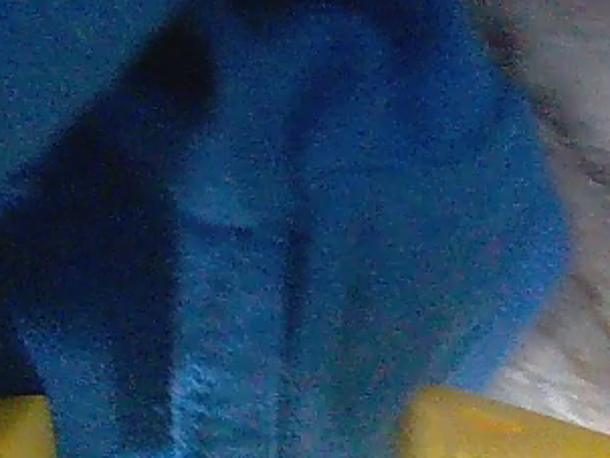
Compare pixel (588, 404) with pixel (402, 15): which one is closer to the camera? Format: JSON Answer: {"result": "pixel (402, 15)"}
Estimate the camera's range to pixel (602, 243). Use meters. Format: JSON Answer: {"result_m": 0.098}
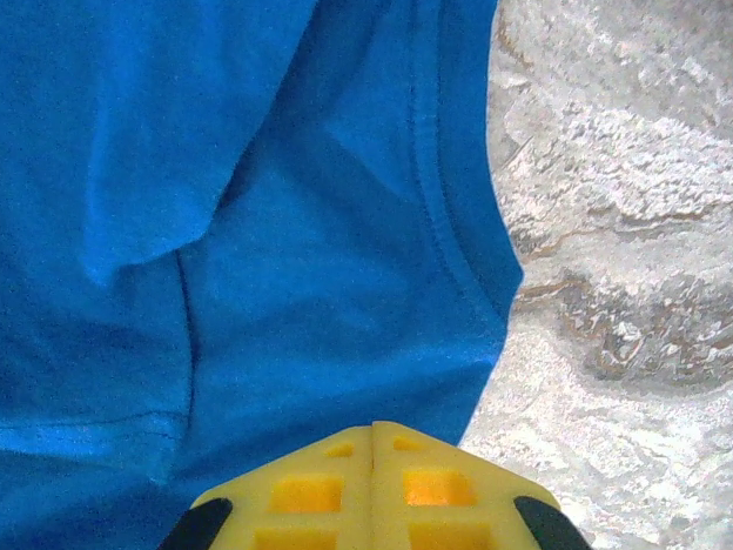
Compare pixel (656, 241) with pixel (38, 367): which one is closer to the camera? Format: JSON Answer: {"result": "pixel (38, 367)"}
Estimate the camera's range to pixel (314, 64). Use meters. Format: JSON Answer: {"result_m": 0.130}
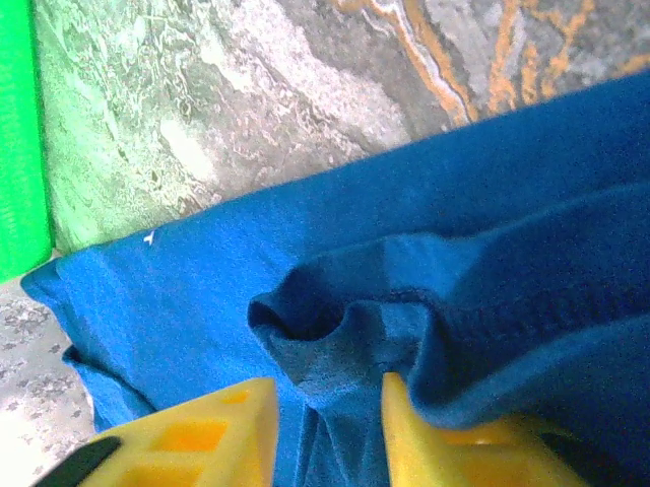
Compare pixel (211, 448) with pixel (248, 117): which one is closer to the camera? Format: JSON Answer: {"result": "pixel (211, 448)"}
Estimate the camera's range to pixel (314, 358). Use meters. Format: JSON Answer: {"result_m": 0.095}
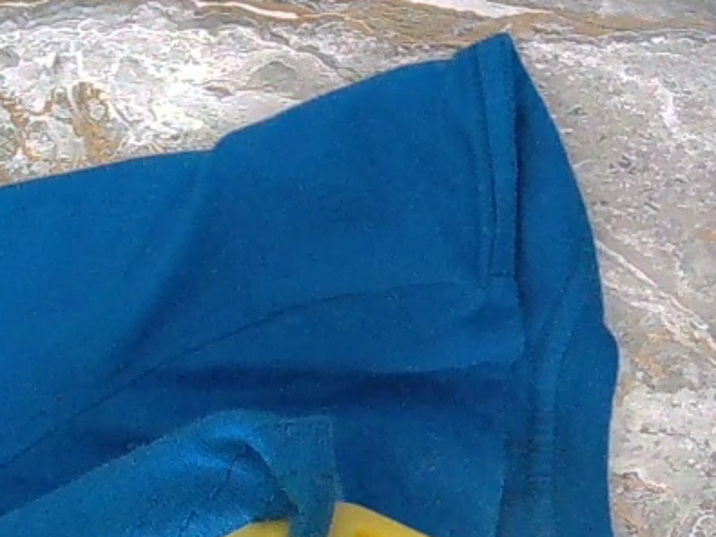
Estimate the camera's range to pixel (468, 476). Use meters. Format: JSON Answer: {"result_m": 0.216}
